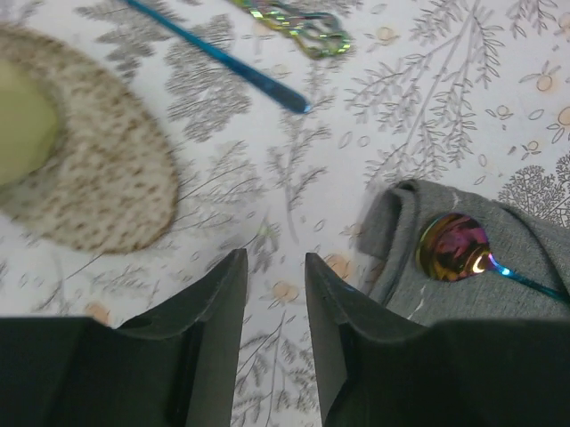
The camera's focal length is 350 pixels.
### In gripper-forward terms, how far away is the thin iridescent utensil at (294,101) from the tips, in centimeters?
10.7 centimeters in the pointing direction.

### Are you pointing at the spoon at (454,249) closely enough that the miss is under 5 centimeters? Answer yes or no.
no

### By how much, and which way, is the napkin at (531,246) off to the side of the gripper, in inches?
Approximately 5.6 inches right.

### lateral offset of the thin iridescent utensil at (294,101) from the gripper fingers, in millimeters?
11 millimeters right or so.

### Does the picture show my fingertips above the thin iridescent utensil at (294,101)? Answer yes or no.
No.

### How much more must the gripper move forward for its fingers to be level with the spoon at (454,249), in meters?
Approx. 0.020 meters.

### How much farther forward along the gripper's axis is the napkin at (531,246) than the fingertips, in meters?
Looks like 0.029 meters.

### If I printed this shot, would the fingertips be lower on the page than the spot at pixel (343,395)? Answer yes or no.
No.

